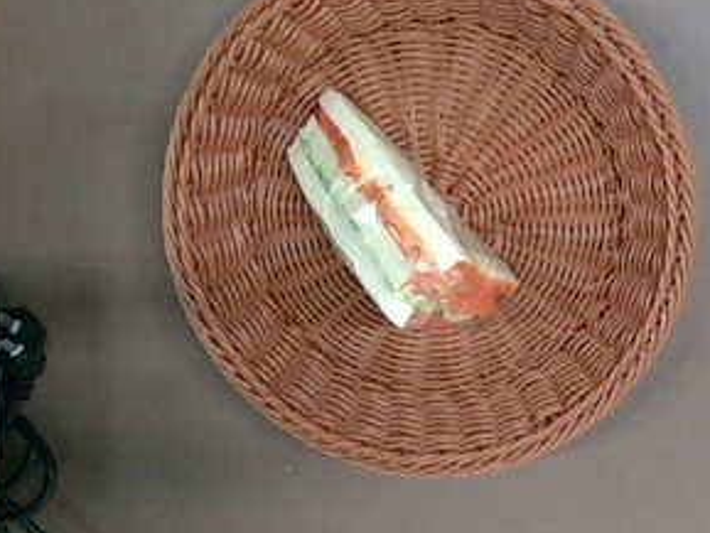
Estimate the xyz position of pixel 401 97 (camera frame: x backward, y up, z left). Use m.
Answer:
(-0.559, 0.095, -0.028)

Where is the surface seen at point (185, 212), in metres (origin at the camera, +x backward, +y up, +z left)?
(-0.554, 0.028, 0.090)

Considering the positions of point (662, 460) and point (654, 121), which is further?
point (662, 460)

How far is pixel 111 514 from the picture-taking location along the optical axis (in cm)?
65.4

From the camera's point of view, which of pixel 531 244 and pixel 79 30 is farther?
pixel 79 30

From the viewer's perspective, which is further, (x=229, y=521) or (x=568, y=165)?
(x=229, y=521)

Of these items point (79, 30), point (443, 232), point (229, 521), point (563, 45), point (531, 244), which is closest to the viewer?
point (443, 232)

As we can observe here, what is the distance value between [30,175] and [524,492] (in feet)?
1.18

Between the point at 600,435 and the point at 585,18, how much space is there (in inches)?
10.14

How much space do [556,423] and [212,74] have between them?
0.27 meters

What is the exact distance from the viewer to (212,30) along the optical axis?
58.9 centimetres

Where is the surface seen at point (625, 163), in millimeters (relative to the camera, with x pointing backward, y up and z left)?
(-539, 60, -154)

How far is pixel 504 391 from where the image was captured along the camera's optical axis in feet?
1.89

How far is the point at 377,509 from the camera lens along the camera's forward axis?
2.050 feet

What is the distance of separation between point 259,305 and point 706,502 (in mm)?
313

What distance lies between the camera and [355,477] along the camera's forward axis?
0.62m

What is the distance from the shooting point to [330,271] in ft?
1.93

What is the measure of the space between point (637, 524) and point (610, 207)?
214 mm

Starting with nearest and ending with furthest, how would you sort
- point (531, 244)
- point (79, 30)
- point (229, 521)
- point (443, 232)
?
point (443, 232)
point (531, 244)
point (79, 30)
point (229, 521)

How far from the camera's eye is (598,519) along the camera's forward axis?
1.976 feet

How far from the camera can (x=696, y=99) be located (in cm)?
55.0

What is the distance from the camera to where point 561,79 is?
1.793 feet

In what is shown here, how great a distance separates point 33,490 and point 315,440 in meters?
0.21
